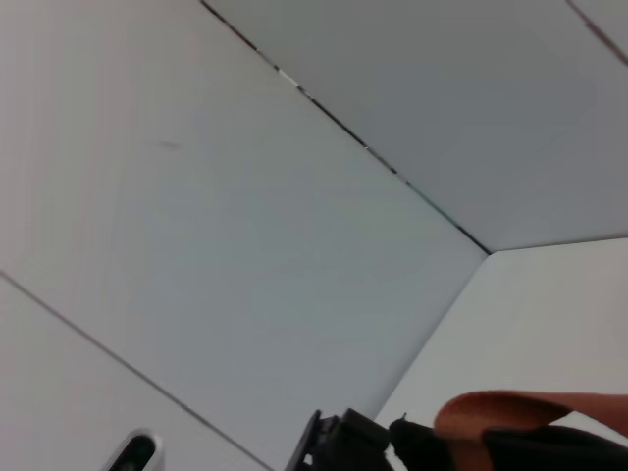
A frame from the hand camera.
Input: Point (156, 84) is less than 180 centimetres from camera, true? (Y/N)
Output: Y
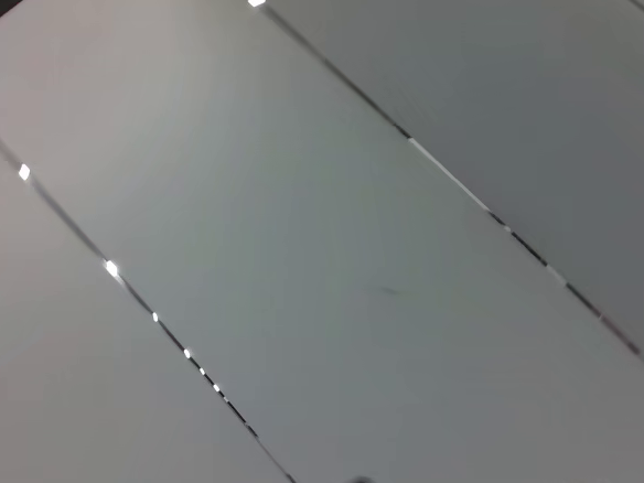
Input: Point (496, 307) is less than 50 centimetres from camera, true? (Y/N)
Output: N
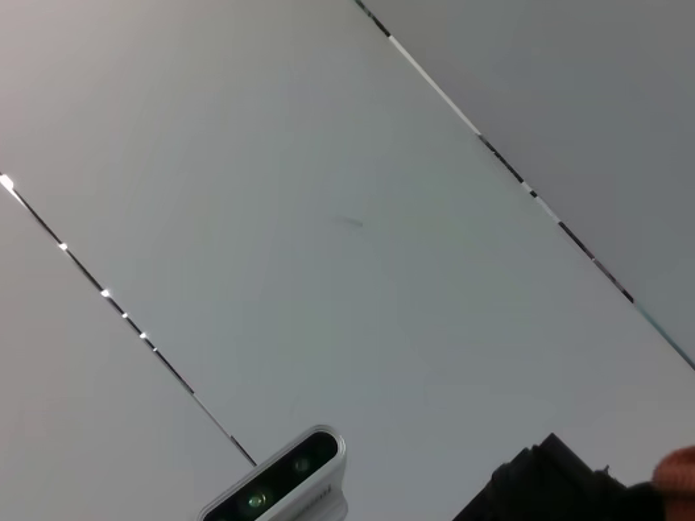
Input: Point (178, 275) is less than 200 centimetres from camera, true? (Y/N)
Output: Y
